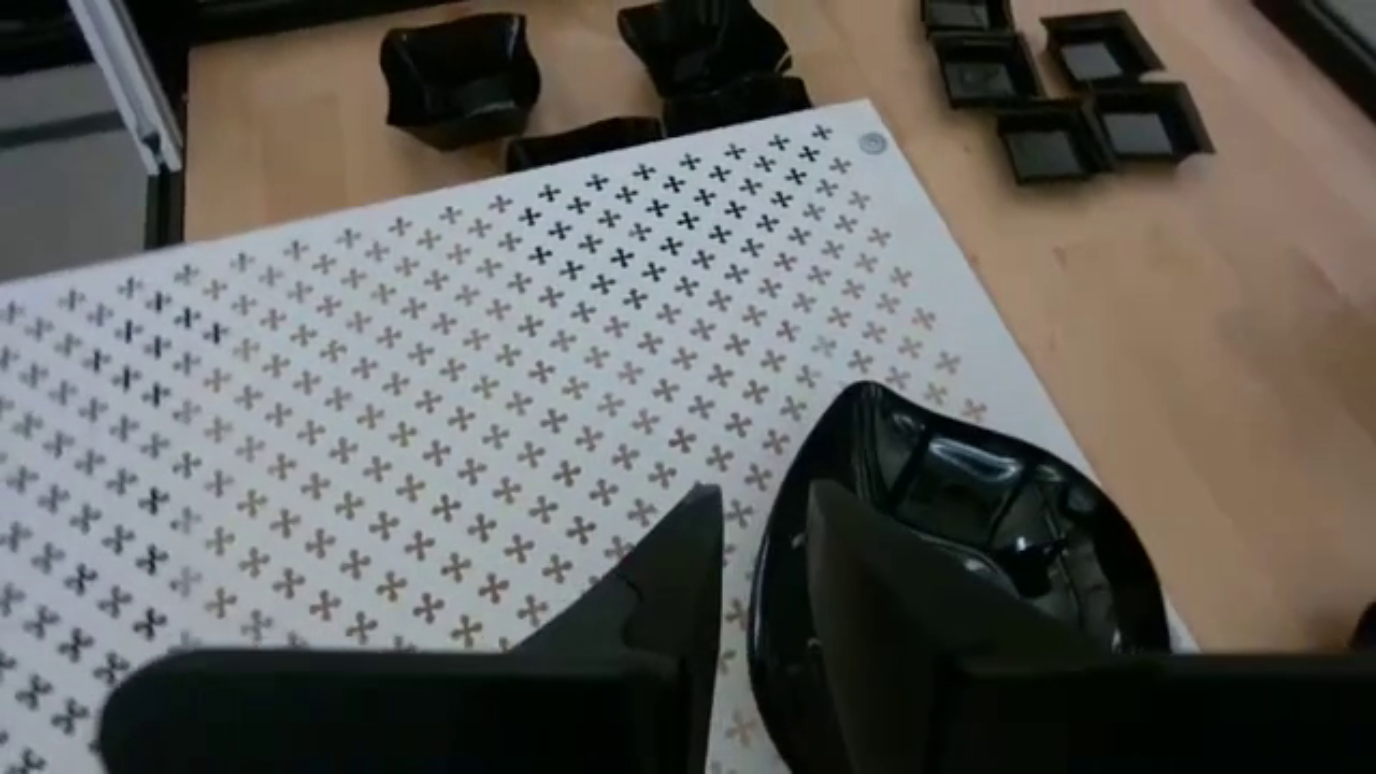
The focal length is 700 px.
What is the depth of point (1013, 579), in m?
0.144
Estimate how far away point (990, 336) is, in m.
0.205
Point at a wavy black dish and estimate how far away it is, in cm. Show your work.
Location: (461, 72)
Edge pixels: (390, 95), (536, 69)
Span in the image = √((536 - 390)² + (95 - 69)²) = 148 px
Real span ≈ 8.8 cm
Depth = focal length × real span / span in the image = 700 × 8.8 / 148 = 41.6 cm
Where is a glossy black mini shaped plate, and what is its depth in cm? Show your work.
Location: (1097, 44)
Edge pixels: (1052, 55), (1150, 43)
Span in the image = √((1150 - 1052)² + (55 - 43)²) = 99 px
Real span ≈ 6.2 cm
Depth = focal length × real span / span in the image = 700 × 6.2 / 99 = 43.8 cm
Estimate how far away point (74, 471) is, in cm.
18.3
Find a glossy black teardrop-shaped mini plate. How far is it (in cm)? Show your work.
Location: (757, 97)
Edge pixels: (665, 117), (804, 88)
Span in the image = √((804 - 665)² + (117 - 88)²) = 142 px
Real span ≈ 8.0 cm
Depth = focal length × real span / span in the image = 700 × 8.0 / 142 = 39.4 cm
